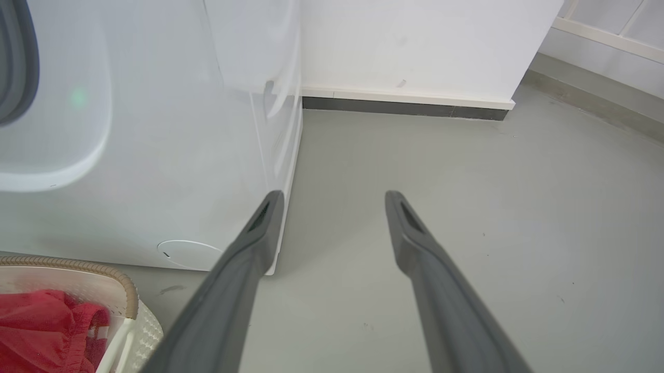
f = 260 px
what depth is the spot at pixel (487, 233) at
Approximately 558 mm.
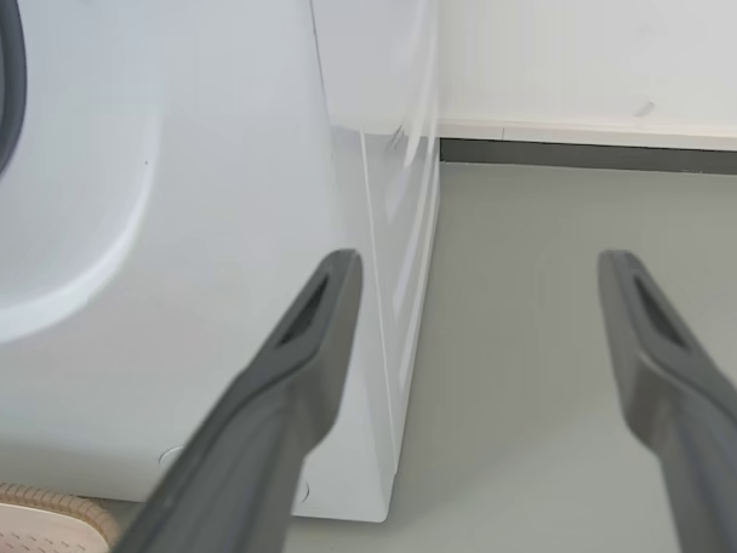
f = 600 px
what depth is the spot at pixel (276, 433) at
Approximately 80 mm.
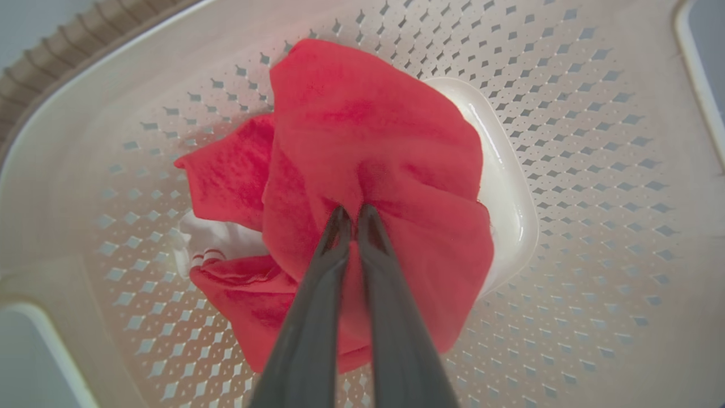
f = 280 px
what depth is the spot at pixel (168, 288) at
Approximately 156 mm.
